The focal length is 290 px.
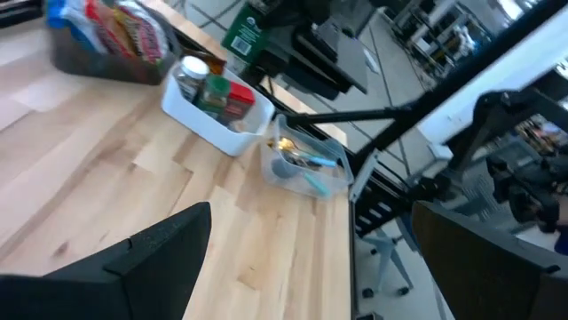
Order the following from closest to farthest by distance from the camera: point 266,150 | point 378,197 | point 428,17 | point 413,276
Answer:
1. point 266,150
2. point 378,197
3. point 413,276
4. point 428,17

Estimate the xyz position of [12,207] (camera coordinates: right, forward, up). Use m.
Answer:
(-0.310, 0.323, -0.051)

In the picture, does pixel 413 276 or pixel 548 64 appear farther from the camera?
pixel 548 64

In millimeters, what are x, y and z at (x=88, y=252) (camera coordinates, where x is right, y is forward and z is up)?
(-236, 339, -106)

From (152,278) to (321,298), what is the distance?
488 millimetres

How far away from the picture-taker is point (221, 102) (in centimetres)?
51.9

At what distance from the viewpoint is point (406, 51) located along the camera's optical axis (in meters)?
5.051

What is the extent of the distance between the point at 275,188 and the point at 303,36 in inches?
27.90

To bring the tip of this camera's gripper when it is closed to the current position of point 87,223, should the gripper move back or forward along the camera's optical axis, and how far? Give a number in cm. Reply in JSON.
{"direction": "forward", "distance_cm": 24.7}

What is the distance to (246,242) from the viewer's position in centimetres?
47.9

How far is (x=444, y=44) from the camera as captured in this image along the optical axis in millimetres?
4724

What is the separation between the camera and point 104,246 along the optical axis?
0.353m

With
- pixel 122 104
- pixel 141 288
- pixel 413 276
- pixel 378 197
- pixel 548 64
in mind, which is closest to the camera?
pixel 141 288

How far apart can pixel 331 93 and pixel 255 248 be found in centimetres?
161.6

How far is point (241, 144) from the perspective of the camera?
54.9 centimetres

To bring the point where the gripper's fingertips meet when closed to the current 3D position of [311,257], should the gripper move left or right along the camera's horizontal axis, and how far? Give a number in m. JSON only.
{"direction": "right", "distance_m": 0.038}

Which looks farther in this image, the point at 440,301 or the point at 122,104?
the point at 440,301

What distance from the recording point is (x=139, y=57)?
502 millimetres

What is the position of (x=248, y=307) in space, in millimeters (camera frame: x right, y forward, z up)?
(-56, 414, -208)

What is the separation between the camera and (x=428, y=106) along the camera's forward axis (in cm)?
65.3

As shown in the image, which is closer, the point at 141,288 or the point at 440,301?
the point at 141,288

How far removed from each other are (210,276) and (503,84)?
4.447m

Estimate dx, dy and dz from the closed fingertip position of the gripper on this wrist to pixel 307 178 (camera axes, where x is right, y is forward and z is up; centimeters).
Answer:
(3.3, 47.7, -1.2)

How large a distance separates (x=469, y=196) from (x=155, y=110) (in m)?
1.942

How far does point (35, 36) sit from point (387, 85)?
4561 mm

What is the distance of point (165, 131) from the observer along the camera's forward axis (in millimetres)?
515

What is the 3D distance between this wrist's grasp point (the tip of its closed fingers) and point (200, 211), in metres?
0.041
